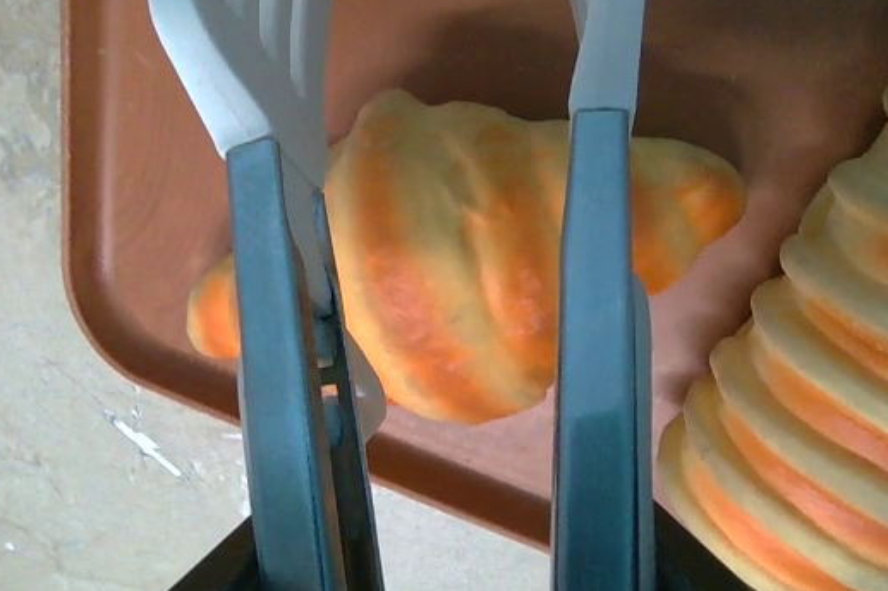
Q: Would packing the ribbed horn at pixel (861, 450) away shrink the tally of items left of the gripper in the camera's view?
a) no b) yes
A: a
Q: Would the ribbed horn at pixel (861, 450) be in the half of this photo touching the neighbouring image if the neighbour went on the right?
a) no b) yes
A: b
